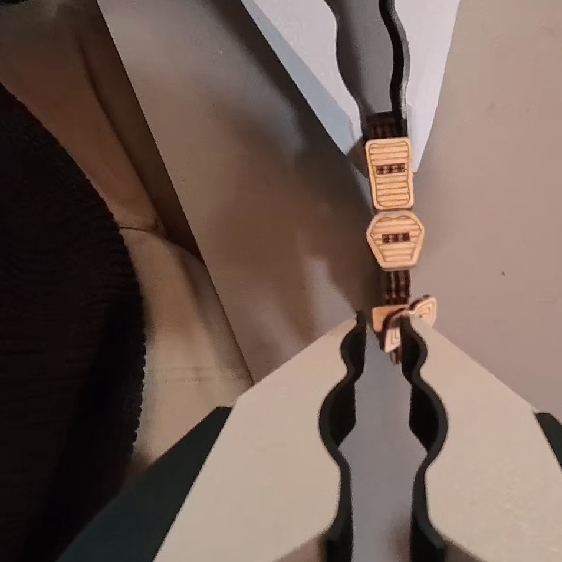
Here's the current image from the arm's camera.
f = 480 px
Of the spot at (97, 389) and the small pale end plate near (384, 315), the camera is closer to the small pale end plate near (384, 315).
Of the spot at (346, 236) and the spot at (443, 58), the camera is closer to the spot at (443, 58).
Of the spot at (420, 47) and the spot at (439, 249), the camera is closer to the spot at (420, 47).
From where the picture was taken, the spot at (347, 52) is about 21.8 centimetres away.
